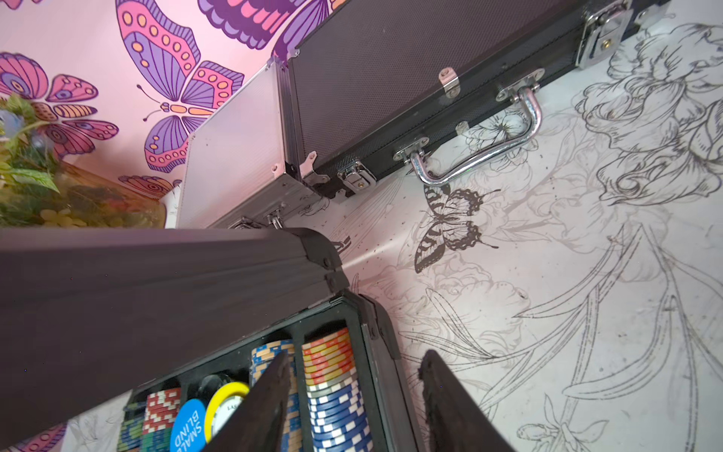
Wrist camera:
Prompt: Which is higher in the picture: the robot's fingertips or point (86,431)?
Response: The robot's fingertips

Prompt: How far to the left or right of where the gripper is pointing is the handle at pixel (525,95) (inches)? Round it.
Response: Right: 5 inches

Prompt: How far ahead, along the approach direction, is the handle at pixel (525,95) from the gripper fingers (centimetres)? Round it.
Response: 16 centimetres

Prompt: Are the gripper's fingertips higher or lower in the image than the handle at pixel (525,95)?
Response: Lower

